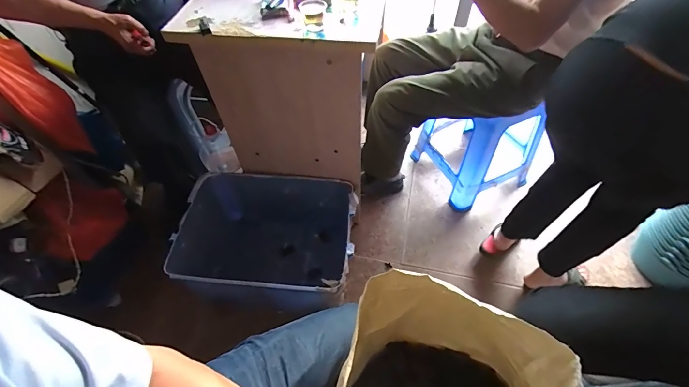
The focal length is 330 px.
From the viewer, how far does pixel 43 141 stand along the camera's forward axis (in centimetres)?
90.6

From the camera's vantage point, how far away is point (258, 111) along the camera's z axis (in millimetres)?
924

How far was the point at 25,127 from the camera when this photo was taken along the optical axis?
846 millimetres

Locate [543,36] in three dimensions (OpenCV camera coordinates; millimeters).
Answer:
(442, -350, 739)

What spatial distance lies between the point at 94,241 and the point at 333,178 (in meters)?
0.77

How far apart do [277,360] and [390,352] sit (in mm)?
291

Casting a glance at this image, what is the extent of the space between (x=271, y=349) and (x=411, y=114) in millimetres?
766

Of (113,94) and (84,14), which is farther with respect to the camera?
(113,94)

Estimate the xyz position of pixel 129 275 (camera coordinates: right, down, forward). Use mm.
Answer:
(-643, 245, 994)

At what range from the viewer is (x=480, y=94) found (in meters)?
0.94

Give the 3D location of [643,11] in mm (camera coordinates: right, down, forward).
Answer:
(491, -299, 546)

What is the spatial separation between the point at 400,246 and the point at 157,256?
821 millimetres

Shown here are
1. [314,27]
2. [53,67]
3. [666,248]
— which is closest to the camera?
[314,27]

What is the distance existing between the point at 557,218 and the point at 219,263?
1114mm

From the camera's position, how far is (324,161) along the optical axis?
1040 mm

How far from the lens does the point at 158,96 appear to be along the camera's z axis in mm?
1124

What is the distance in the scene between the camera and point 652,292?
596mm

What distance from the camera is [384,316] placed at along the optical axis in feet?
1.88

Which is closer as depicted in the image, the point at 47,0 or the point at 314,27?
the point at 314,27

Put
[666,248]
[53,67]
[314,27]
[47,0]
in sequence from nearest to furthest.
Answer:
[314,27] < [47,0] < [666,248] < [53,67]

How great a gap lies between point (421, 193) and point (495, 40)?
610mm

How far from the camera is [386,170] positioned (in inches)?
48.46

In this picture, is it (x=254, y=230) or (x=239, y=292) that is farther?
(x=254, y=230)
